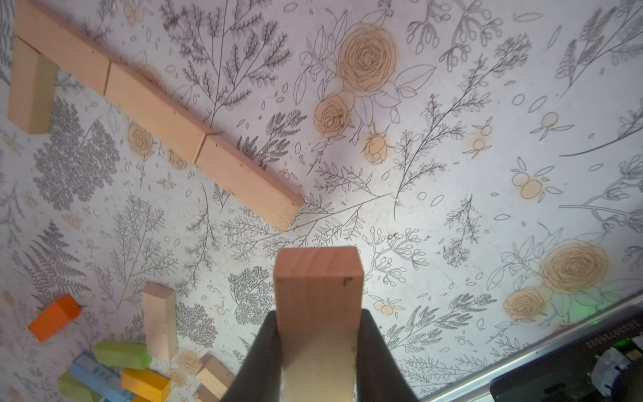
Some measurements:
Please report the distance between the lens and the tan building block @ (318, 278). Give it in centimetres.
Depth: 7.7 centimetres.
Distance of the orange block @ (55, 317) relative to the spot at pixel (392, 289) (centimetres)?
It's about 41.0 centimetres.
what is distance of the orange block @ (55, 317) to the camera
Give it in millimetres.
It's 283 millimetres away.
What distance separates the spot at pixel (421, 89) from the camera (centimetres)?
Somewhere near 15.2 centimetres.
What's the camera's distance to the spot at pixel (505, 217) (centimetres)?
That's 16.4 centimetres.
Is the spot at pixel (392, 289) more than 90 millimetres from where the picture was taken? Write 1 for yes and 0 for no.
1
